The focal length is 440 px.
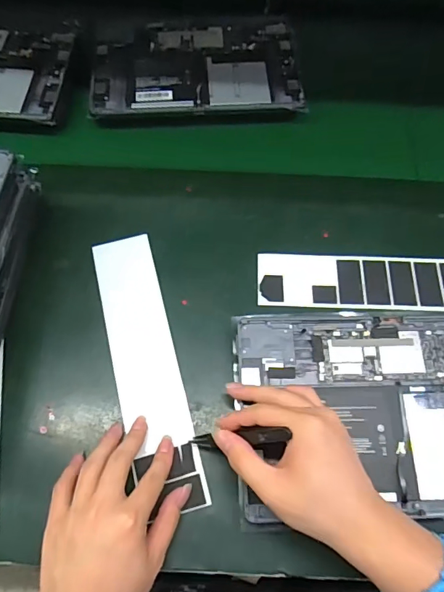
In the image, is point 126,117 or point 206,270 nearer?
point 206,270

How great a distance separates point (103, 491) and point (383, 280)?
1.060 feet

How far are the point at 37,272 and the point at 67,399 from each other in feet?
0.424

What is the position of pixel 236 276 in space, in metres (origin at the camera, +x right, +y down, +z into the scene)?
(0.015, -0.020, 0.451)

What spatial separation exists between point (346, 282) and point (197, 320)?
0.157 m

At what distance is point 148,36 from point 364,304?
0.439 meters

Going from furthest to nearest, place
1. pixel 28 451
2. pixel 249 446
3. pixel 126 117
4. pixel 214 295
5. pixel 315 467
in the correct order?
pixel 126 117 → pixel 214 295 → pixel 28 451 → pixel 249 446 → pixel 315 467

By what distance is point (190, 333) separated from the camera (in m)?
0.423

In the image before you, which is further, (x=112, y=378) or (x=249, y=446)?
(x=112, y=378)

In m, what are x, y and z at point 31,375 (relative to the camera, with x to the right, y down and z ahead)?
(-0.176, 0.074, 0.406)

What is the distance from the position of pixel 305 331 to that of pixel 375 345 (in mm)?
64

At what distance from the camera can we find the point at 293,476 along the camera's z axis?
0.964 ft

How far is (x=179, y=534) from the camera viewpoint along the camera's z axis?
36.0 centimetres

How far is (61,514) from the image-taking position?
1.087ft

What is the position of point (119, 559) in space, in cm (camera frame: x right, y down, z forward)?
(-7.1, 18.2, 30.4)

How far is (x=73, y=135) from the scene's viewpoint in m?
0.510

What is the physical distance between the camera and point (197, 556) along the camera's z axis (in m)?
0.355

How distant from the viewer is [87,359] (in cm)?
41.4

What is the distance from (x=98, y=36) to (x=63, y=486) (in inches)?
20.70

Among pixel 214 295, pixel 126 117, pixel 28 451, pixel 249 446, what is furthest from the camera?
pixel 126 117

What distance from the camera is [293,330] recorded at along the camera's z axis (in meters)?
0.399

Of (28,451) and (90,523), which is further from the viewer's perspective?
(28,451)

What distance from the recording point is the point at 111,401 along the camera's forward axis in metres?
0.400
